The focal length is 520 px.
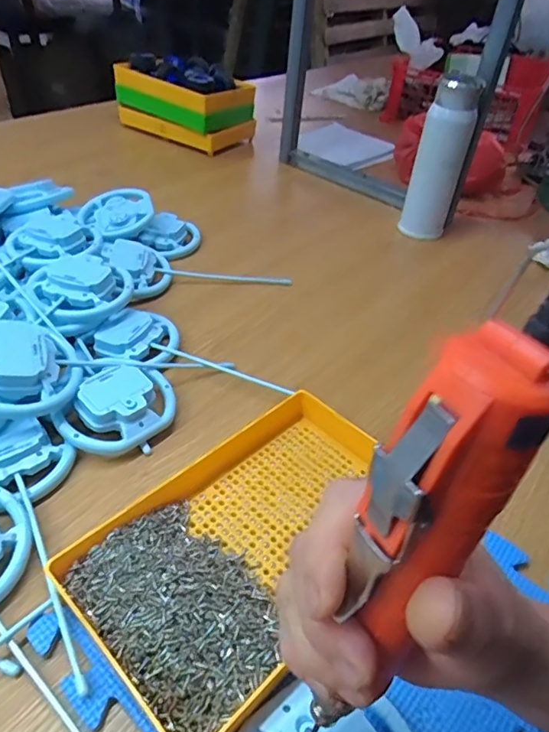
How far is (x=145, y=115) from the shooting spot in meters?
1.06

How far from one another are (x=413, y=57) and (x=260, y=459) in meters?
1.36

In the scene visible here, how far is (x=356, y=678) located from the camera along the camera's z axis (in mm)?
172

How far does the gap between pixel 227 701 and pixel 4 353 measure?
0.30 metres

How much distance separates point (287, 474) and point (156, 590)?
0.470 feet

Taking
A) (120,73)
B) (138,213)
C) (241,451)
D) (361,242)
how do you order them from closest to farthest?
(241,451), (138,213), (361,242), (120,73)

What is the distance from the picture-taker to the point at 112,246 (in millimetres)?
635

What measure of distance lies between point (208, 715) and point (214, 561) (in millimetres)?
90

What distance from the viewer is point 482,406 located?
12.5 cm

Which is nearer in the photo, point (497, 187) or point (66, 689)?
point (66, 689)

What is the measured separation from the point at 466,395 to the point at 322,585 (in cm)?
8.5

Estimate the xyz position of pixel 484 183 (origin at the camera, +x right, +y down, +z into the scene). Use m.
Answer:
(0.413, -0.358, 1.031)

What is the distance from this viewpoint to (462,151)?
0.74m

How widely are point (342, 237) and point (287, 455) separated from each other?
1.635ft

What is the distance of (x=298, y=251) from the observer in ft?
2.79

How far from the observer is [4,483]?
0.40m

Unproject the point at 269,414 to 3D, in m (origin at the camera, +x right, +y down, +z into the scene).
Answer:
(-0.004, 0.042, 0.453)

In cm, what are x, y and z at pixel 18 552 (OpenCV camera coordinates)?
(-17.6, 12.9, 35.5)

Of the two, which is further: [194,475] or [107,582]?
[194,475]

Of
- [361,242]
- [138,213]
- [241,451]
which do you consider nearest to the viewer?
[241,451]

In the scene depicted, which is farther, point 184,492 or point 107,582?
point 184,492

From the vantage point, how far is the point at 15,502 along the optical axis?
0.38 metres

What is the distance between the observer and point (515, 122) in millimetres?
1329
